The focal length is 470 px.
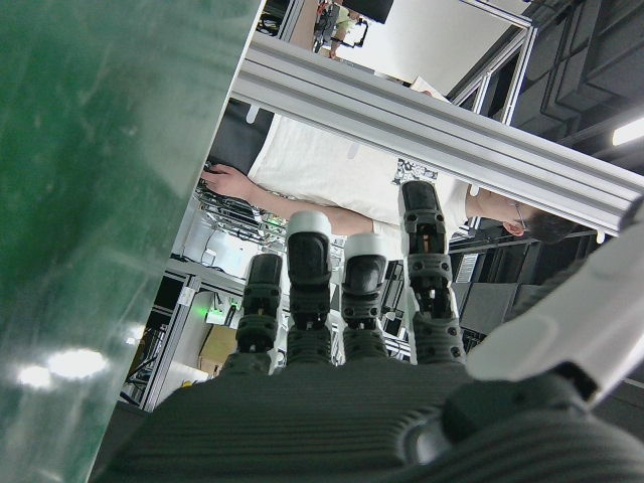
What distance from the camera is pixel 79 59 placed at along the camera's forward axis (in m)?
0.10

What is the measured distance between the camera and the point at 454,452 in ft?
0.23

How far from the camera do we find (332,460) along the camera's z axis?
82 mm

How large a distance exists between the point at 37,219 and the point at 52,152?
16 mm

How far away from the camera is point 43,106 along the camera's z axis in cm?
9.0

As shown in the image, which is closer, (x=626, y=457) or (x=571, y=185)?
(x=626, y=457)

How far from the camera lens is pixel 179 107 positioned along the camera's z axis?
0.17 metres

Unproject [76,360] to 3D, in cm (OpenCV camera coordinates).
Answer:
(-8.4, 4.0, 16.0)

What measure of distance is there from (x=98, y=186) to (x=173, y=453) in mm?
76

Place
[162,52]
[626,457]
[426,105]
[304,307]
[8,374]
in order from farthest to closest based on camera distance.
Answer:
[426,105] → [304,307] → [162,52] → [8,374] → [626,457]

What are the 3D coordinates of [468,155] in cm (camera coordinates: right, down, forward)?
(14.9, -9.2, 47.9)

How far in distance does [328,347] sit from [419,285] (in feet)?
0.15

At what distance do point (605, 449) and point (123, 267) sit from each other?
0.16m

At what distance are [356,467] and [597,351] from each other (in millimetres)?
43

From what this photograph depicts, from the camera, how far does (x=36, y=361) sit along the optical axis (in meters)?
0.13

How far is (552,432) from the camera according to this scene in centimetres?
6.6

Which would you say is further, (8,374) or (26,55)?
(8,374)

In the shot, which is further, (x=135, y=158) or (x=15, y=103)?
(x=135, y=158)

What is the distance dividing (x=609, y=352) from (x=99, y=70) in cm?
11.5

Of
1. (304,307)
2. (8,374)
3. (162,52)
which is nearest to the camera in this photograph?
(8,374)

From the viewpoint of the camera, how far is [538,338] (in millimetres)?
74

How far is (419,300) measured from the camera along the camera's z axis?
18.2cm

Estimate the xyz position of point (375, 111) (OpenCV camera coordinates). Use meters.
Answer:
(0.053, -0.135, 0.471)
